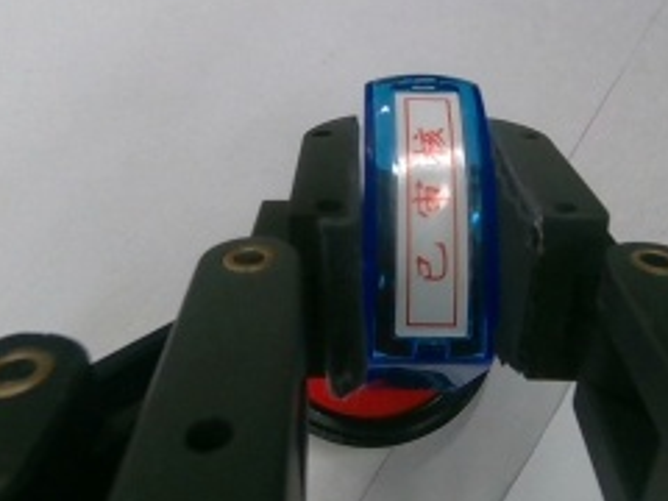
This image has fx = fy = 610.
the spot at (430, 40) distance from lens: 209 millimetres
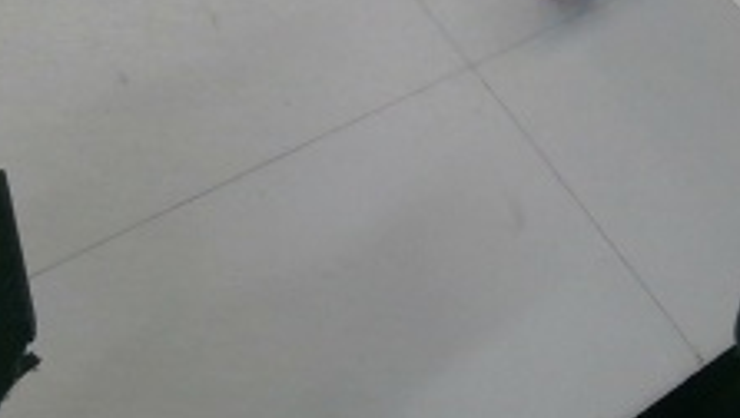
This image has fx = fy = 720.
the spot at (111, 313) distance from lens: 170 millimetres
